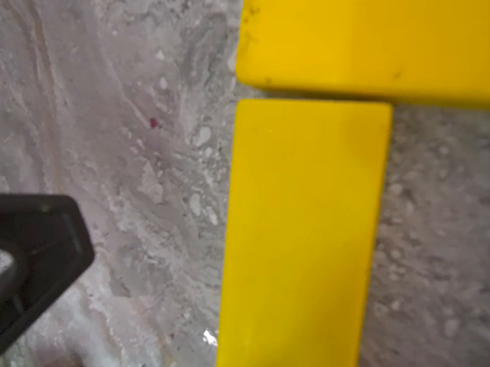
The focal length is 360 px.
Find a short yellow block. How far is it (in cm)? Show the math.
Position in the image: (310, 149)
Edge pixels: (225, 250), (369, 268)
Size in pixels = √((369 - 225)² + (268 - 250)²) = 145 px
Real size ≈ 3.0 cm
Depth = focal length · real size / size in pixels = 360 · 3.0 / 145 = 7.4 cm
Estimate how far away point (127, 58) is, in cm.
10.2
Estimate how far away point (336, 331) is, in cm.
7.1
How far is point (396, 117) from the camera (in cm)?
7.5
